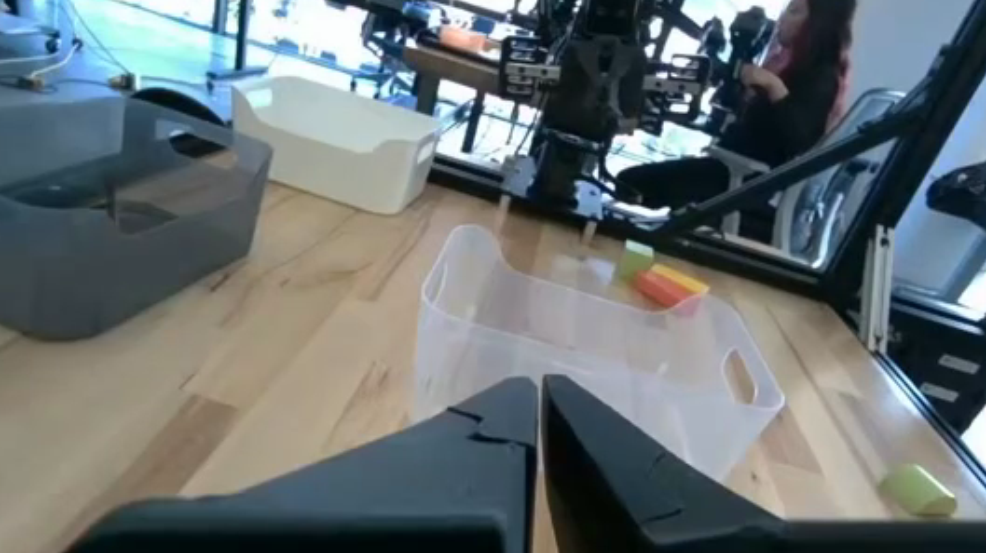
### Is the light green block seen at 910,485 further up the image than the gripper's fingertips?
No

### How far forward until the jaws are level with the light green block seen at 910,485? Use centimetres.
~24.0 centimetres

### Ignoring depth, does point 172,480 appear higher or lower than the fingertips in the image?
Lower

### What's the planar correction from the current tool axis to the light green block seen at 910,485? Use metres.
Right by 0.276 metres, down by 0.200 metres

